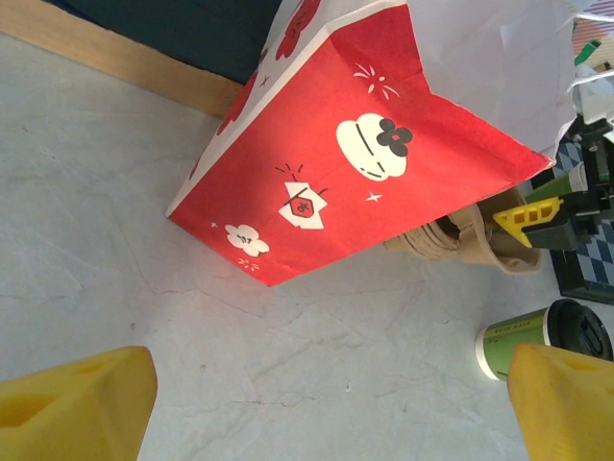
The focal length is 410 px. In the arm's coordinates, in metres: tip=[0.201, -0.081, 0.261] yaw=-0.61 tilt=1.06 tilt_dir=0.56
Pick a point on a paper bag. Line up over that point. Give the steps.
Paper bag: pixel (337, 153)
Where the gripper would land: (123, 405)
Offset right in the image: about 0.047 m
Offset up in the image: about 0.113 m
Image right, in the arm's axes = (cos(yaw), sin(yaw)) = (cos(-0.61), sin(-0.61)) = (0.820, -0.573)
Image up, in the arm's axes = (-sin(yaw), cos(yaw)) = (0.573, 0.820)
Move = offset right * image right + offset up * image up = 0.047 * (0.820, -0.573) + 0.113 * (0.573, 0.820) = (0.103, 0.066) m
New position = tip + move = (0.201, -0.081) + (0.103, 0.066) = (0.304, -0.015) m
Length of the move = sqrt(0.103^2 + 0.066^2) = 0.122 m
Already lined up (within 0.02 m)? 0.122 >= 0.02, so no
